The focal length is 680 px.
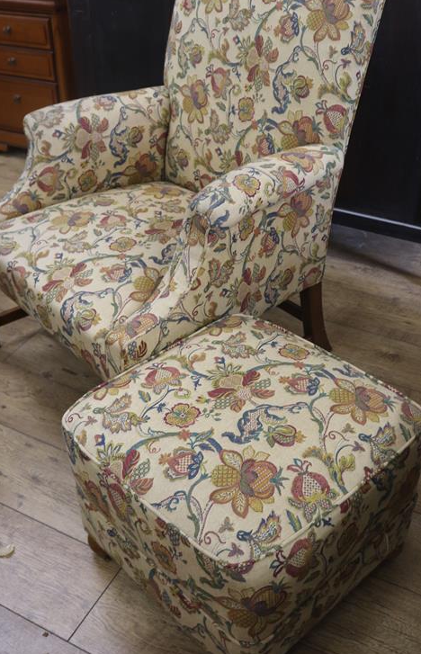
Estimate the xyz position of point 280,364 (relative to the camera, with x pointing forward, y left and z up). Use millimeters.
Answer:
(1101, -112, -61)

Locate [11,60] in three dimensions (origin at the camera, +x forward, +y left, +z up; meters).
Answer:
(2.57, 0.76, 1.02)

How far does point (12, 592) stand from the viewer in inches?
47.4

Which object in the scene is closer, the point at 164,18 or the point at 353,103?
the point at 353,103

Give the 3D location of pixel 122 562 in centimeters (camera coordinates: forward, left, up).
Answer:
(111, 14, -38)

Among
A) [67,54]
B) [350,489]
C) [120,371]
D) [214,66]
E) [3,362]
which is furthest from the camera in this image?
[67,54]

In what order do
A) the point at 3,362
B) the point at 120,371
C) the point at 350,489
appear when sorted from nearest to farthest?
the point at 350,489
the point at 120,371
the point at 3,362

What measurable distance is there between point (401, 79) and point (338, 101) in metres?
0.55

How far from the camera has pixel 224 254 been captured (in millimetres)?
1159

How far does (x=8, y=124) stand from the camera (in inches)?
108

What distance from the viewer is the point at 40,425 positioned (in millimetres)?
1540

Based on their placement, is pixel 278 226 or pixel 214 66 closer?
pixel 278 226

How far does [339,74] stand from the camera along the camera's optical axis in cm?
130

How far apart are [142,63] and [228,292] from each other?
1.22 meters

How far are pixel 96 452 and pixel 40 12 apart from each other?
1.97 m

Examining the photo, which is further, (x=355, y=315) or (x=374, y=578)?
(x=355, y=315)

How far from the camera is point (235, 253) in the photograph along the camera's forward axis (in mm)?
1175

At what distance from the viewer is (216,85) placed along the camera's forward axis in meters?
1.48

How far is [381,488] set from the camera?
98 cm

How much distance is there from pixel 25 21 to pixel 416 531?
2.17m

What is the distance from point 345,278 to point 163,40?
91 centimetres

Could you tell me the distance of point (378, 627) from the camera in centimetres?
114

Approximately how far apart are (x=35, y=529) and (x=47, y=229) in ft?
2.00
